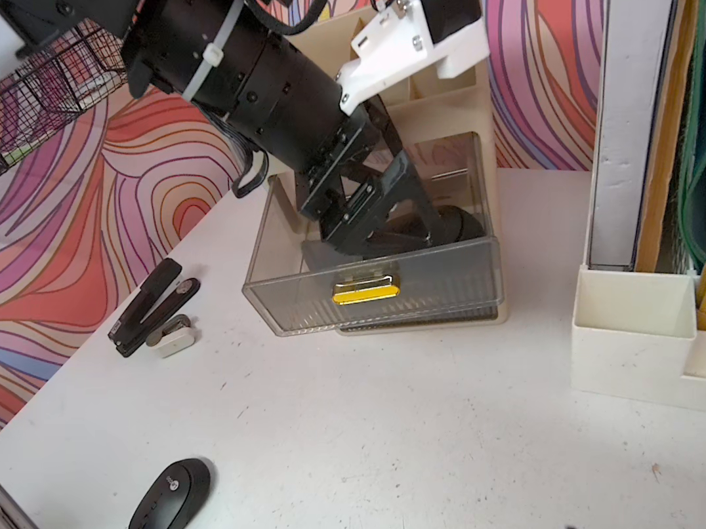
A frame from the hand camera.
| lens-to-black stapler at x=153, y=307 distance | 704 mm. |
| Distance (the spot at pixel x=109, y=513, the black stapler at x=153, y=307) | 298 mm. |
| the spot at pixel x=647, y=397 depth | 391 mm. |
